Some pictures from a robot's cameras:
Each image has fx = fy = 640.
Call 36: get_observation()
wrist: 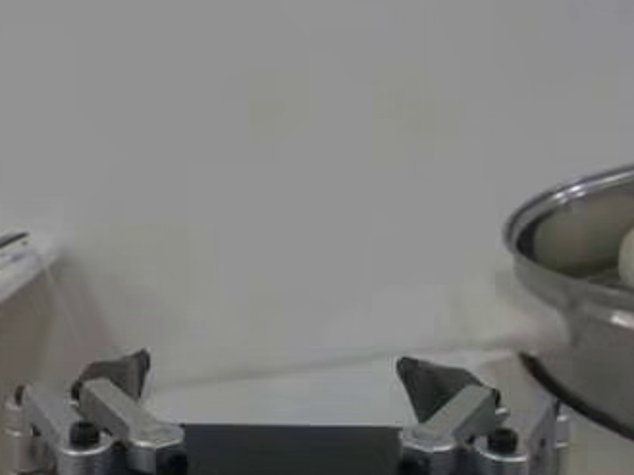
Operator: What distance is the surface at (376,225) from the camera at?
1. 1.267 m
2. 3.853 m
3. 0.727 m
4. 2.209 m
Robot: 3
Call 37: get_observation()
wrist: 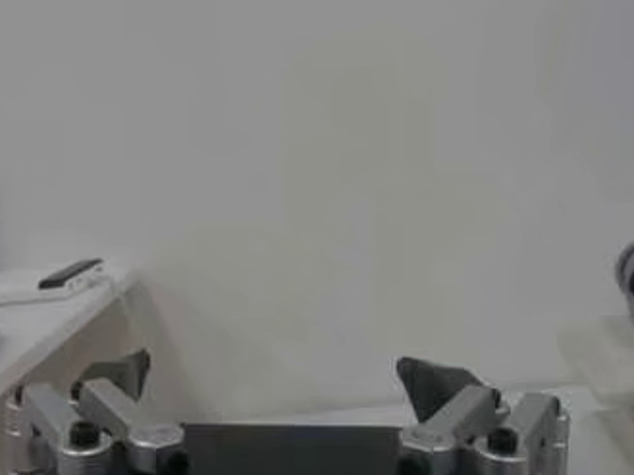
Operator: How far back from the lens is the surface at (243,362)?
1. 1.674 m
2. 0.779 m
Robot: 2
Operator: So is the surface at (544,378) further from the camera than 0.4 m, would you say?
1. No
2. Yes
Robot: 2
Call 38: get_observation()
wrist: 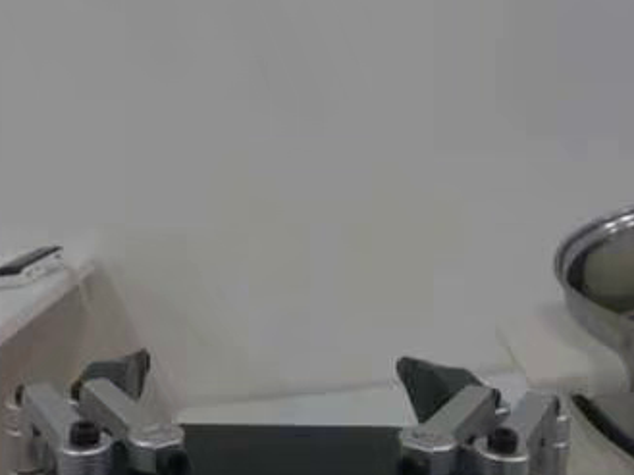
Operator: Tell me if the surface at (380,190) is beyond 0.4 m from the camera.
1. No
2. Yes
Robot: 2
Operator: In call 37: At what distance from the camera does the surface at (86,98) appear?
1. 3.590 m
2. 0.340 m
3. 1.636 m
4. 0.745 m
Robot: 4
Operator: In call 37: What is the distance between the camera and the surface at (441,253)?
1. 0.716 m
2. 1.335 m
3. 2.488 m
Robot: 1
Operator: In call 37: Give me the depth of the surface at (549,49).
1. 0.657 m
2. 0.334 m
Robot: 1
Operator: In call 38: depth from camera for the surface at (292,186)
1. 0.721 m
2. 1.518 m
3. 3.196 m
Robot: 1
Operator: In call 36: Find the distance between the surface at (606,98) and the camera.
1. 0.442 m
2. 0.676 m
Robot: 2
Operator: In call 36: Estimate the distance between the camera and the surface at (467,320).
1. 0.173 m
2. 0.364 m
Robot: 2
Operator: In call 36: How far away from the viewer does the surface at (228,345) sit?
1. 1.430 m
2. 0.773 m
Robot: 2
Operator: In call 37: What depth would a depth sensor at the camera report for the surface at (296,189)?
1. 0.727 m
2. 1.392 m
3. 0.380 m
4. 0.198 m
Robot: 1
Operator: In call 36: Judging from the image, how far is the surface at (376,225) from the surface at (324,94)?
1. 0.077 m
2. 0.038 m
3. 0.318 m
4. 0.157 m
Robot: 4
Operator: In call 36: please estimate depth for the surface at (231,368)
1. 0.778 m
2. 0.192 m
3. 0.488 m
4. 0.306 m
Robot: 1
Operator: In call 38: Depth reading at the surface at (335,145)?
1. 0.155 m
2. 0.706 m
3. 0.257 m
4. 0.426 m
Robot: 2
